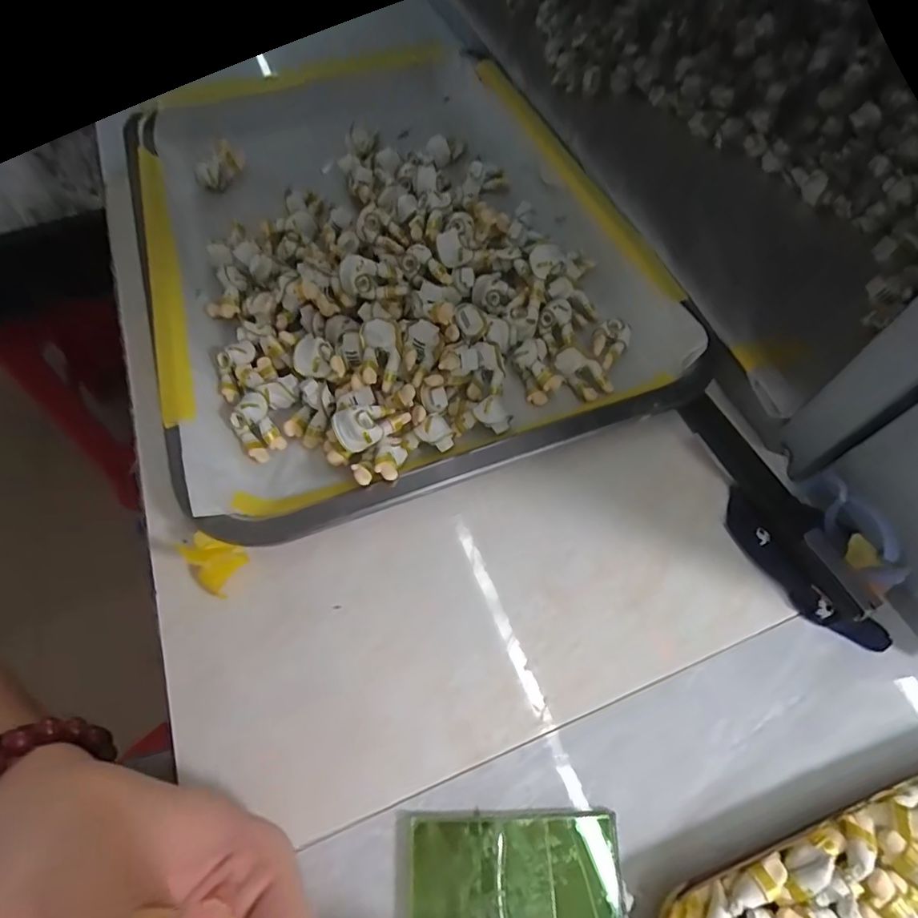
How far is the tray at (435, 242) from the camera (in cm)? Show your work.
Edge pixels: (178, 503), (704, 323)
Actual size ≈ 33.2 cm
Apparent size = √((704 − 178)² + (503 − 323)²) = 556 px
Focal length ≈ 510 px
Depth = focal length × actual size ÷ apparent size = 510 × 33.2 ÷ 556 = 30.5 cm
